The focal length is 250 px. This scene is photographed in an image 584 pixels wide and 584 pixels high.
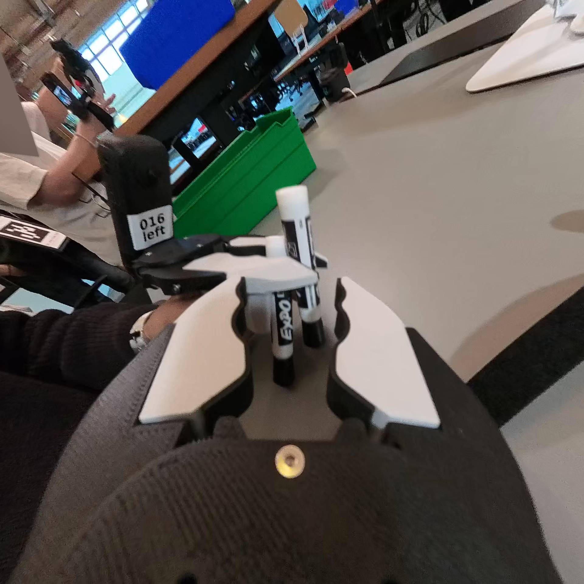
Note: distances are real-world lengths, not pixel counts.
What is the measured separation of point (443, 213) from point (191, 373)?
0.780 ft

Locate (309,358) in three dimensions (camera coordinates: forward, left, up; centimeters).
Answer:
(20.9, -1.5, -5.7)

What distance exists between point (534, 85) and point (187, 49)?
0.712 meters

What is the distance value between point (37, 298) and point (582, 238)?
228.8 cm

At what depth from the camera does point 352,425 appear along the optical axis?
0.060 metres

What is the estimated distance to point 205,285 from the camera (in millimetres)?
159

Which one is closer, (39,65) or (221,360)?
(221,360)

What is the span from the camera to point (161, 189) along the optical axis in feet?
0.650

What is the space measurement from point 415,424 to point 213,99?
2.893 feet

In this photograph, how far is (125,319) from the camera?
0.270 metres

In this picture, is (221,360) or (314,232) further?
(314,232)

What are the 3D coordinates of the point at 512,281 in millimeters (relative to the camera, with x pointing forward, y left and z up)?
(153, -138, 7)

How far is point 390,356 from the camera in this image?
8.0 centimetres

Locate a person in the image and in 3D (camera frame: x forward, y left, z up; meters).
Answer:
(47, 177), at (0.702, 0.700, 0.329)

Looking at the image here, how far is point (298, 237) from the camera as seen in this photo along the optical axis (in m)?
0.149

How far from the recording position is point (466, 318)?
0.157 m

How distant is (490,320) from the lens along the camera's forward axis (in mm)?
148

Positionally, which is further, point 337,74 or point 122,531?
point 337,74
